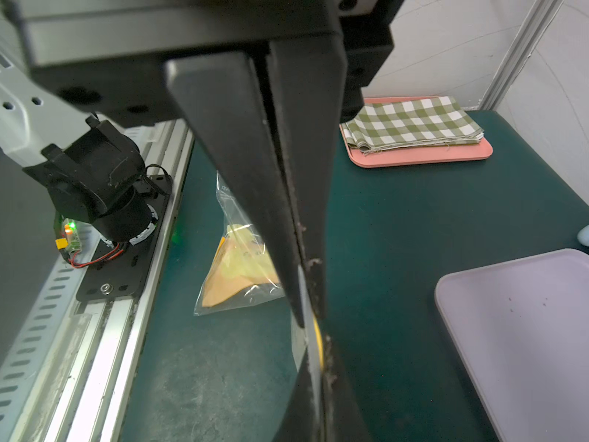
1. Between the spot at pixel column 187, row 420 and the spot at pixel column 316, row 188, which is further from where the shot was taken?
the spot at pixel column 187, row 420
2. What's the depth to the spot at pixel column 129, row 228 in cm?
~34.3 centimetres
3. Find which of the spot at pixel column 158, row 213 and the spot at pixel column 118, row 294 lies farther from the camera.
the spot at pixel column 158, row 213
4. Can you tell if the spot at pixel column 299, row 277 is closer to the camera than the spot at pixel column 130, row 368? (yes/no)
yes
